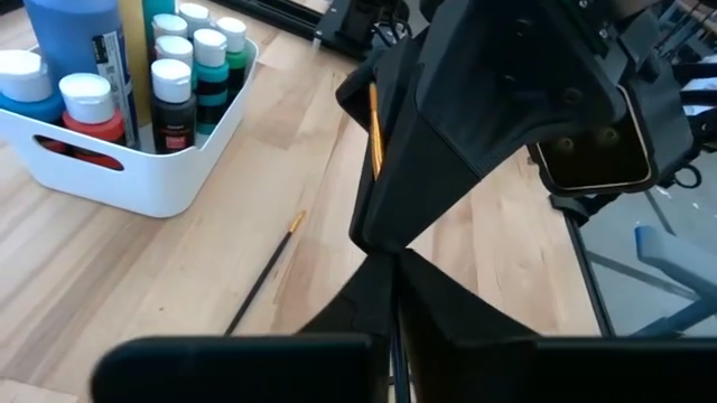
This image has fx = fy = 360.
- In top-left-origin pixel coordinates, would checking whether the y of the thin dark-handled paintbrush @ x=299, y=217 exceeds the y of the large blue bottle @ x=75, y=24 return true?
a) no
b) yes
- b
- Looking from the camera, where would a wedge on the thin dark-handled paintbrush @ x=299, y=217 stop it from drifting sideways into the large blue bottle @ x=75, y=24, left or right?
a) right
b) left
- b
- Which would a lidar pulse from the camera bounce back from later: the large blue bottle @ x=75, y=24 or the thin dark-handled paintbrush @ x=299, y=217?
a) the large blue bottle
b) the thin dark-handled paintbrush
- b
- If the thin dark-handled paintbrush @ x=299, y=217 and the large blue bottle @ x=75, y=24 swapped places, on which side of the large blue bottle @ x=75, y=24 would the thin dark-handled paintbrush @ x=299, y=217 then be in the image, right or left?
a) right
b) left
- b
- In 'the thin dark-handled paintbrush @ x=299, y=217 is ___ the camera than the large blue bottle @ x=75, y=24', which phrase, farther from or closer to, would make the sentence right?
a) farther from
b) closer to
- a
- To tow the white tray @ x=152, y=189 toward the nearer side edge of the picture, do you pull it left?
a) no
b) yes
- b
